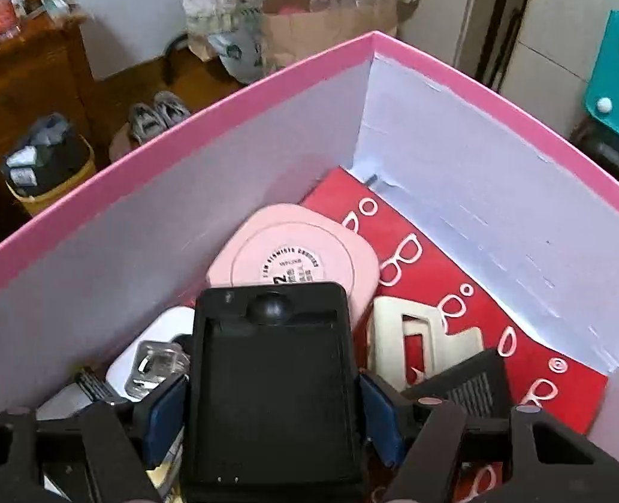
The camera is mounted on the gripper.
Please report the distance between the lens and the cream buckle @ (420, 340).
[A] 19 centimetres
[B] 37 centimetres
[A]

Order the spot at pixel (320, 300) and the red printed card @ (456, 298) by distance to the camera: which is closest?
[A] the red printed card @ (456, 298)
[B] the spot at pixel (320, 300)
[B]

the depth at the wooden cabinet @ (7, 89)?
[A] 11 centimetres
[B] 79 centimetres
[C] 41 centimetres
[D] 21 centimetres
[B]

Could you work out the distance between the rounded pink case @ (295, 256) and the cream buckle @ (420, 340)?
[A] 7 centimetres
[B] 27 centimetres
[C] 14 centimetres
[A]

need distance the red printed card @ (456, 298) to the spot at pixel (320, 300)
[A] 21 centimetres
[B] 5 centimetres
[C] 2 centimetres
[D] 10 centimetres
[D]

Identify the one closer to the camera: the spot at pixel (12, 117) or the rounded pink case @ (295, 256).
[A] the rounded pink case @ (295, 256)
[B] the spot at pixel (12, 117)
[A]

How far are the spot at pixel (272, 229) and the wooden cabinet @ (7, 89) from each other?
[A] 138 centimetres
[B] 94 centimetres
[B]

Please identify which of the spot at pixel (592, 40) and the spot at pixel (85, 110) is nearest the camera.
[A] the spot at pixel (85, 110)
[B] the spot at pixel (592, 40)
[B]

